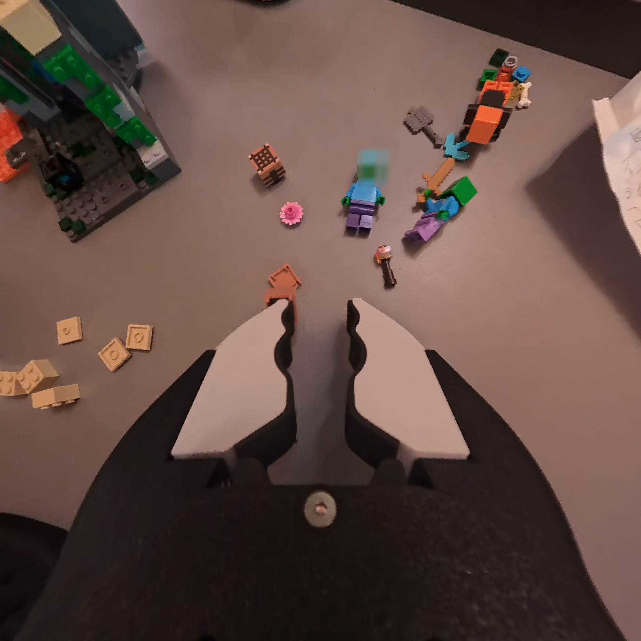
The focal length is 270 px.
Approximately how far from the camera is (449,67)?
17.3 centimetres

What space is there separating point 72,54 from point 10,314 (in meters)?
0.18

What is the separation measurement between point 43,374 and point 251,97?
23.7 centimetres

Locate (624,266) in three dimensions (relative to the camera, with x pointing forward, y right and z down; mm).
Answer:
(148, 167, -29)

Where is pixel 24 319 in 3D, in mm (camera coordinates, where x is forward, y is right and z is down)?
(197, -217, -1)

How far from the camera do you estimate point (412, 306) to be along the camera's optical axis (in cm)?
16.1

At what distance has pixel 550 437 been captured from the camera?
0.475 feet

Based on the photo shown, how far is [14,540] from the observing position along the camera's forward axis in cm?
16.6

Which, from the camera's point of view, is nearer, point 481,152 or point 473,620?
point 473,620

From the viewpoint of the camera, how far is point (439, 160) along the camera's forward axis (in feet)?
0.55

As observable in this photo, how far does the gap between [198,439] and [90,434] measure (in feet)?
0.58

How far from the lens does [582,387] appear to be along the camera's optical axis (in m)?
0.14

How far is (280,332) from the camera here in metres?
0.10

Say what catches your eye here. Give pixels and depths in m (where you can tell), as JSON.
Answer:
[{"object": "brown grid cube", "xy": [267, 163], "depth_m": 0.166}, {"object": "small brown brick", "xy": [277, 297]}, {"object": "flat brown tile", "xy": [285, 277], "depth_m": 0.170}]

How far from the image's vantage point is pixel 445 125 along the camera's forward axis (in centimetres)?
17.0

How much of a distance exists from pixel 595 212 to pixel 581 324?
0.07 meters

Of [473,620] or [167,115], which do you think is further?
[167,115]

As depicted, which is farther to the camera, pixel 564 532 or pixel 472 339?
pixel 472 339
